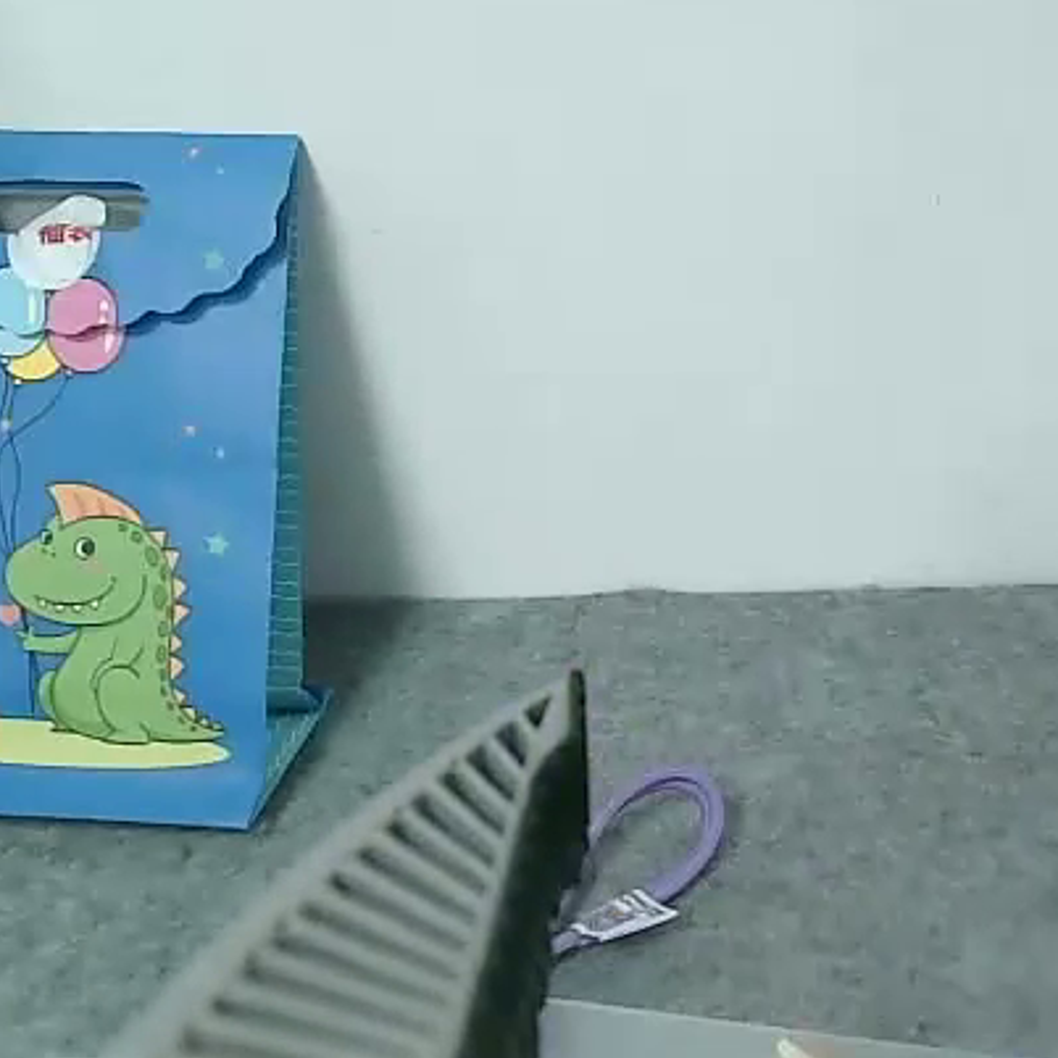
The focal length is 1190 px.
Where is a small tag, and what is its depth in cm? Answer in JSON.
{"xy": [630, 911], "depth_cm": 40.6}
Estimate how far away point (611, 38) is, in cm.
42.9
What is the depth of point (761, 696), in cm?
49.0
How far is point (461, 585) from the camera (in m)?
0.562
